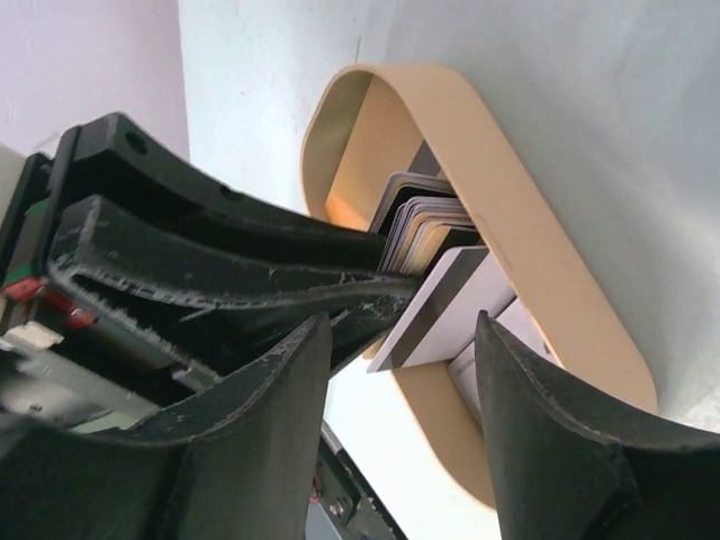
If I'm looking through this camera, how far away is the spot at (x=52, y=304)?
12.4 cm
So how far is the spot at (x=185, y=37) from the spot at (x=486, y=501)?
43.3 cm
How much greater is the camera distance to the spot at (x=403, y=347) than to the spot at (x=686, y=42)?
7.8 cm
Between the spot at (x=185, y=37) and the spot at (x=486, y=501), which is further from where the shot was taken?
The spot at (x=185, y=37)
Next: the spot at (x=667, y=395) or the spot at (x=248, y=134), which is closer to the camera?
The spot at (x=667, y=395)
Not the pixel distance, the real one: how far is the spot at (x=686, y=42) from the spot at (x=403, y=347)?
14.4 cm
